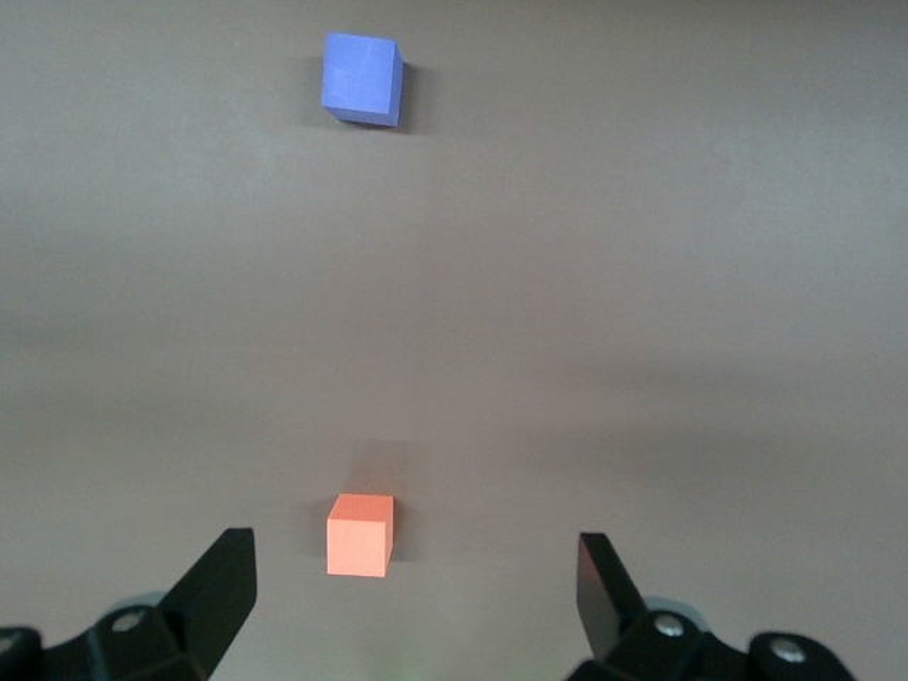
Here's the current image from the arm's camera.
Which of the orange block @ column 361, row 518 or the blue block @ column 363, row 67 survives longer if the picture is cropped upward from its bottom?
the blue block
If the photo were rotated 90 degrees clockwise, which would be further left: the orange block @ column 361, row 518 or the blue block @ column 363, row 67?
the orange block
